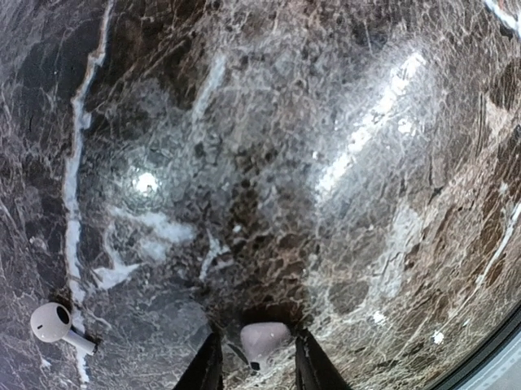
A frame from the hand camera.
Prompt: Pushing the small whitish earbud at (263, 337) over toward the white earbud at (51, 322): right or left, camera view?
Options: right | left
Response: left

Prompt: Dragging the mouse pointer from the small whitish earbud at (263, 337) to the white earbud at (51, 322) in this image, which way would it move, right or left?
Options: right | left
Response: left

